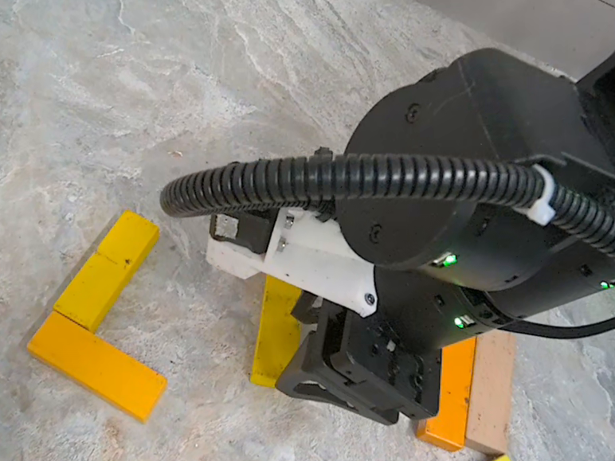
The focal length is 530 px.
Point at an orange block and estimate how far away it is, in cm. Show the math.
Location: (64, 343)
Edges: (39, 329), (156, 401)
Span in the image = √((156 − 39)² + (401 − 329)²) = 137 px
Actual span ≈ 8.8 cm
Depth = focal length × actual span ÷ span in the image = 530 × 8.8 ÷ 137 = 34.0 cm
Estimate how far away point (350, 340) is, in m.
0.247
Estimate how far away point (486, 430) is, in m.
0.366
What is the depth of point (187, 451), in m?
0.340
